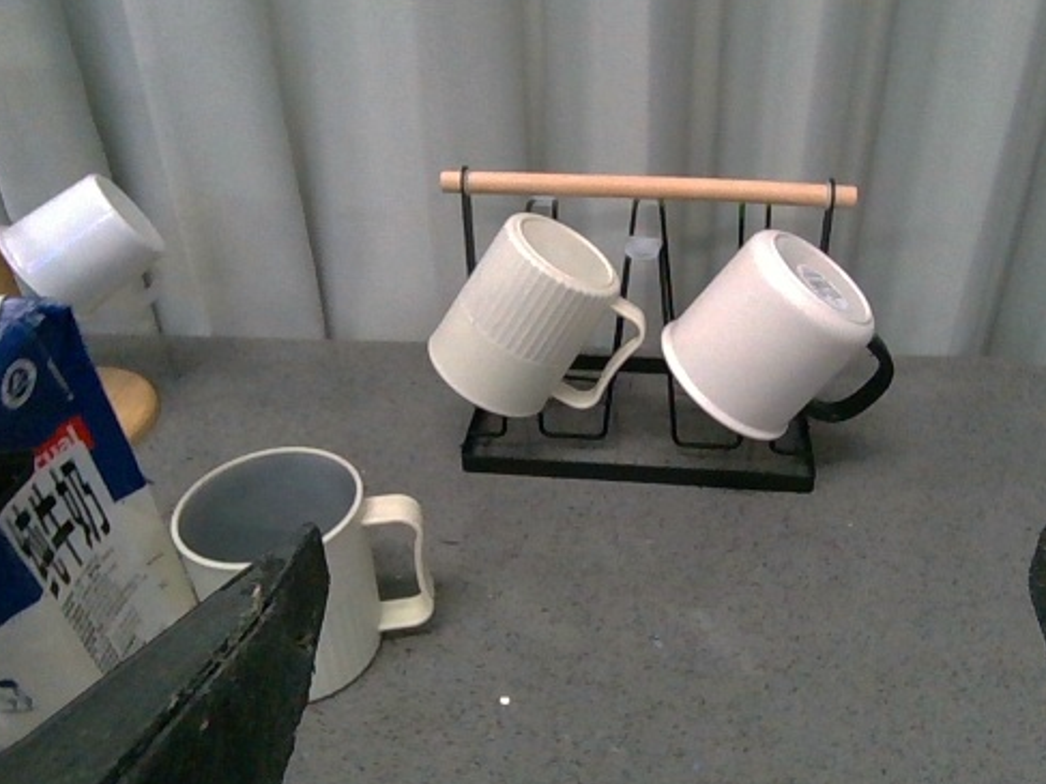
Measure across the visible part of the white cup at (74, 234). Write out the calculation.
Real size ≈ 6.7 cm
Edge pixels: (53, 198), (110, 294)
Size in pixels = √((110 − 53)² + (294 − 198)²) = 112 px
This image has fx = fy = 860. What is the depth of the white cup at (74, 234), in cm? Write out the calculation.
Distance from the camera = focal length × real size ÷ size in pixels = 860 × 6.7 ÷ 112 = 51.4 cm
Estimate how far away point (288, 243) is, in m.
0.667
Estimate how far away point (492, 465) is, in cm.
55.5
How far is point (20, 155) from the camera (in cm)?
61.4
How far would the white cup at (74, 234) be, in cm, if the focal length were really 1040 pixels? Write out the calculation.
Distance from the camera = focal length × real size ÷ size in pixels = 1040 × 6.7 ÷ 112 = 62.2 cm
